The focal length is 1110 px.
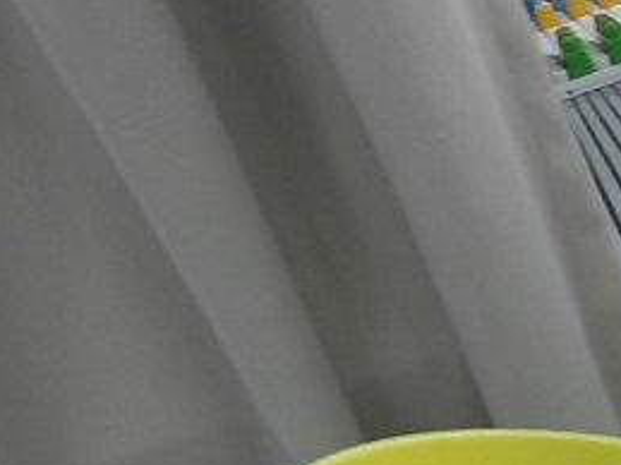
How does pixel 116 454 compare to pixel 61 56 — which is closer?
pixel 61 56

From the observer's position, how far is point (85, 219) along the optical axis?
0.886m

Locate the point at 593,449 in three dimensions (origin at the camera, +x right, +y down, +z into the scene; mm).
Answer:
(43, 33, 169)

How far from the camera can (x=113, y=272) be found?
890mm

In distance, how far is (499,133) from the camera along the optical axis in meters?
0.724

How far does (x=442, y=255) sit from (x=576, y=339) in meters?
0.112

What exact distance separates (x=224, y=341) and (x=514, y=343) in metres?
0.192

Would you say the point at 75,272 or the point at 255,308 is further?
the point at 75,272

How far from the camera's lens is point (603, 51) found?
5.343 feet

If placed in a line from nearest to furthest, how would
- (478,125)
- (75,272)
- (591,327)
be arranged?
(478,125) → (591,327) → (75,272)

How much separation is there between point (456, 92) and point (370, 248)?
152 millimetres

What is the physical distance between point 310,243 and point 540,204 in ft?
0.560

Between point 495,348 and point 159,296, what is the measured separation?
0.286 m

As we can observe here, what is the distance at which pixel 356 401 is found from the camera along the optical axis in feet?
2.752

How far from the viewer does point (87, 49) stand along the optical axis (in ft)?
2.417

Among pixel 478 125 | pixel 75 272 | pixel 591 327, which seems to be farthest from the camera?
pixel 75 272

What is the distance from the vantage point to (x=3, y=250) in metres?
0.889

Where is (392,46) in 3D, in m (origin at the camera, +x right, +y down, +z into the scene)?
(0.051, -0.118, 0.702)

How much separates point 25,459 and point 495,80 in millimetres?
466

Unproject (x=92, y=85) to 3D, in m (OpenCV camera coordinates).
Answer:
(-0.139, -0.096, 0.737)

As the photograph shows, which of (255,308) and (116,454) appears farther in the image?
(116,454)

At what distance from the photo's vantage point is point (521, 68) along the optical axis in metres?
0.773

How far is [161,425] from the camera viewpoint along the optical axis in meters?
0.904
